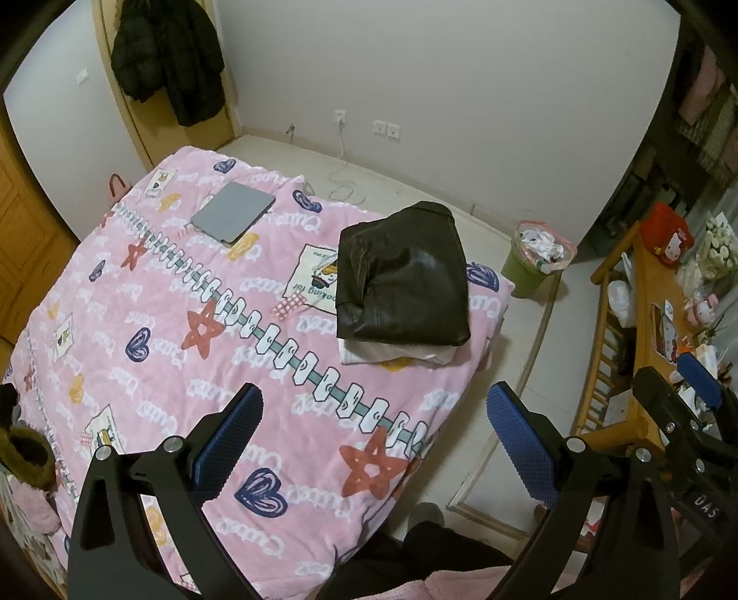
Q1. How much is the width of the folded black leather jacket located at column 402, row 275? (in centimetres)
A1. 29.2 cm.

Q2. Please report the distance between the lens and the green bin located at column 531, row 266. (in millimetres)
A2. 1036 mm.

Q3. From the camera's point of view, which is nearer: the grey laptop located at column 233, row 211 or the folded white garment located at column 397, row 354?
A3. The folded white garment.

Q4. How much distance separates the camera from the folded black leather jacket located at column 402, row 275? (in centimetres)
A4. 60.3 cm.

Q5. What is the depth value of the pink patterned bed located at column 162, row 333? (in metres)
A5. 0.668 m.

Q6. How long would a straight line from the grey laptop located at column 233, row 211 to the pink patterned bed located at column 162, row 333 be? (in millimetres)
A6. 487 mm.

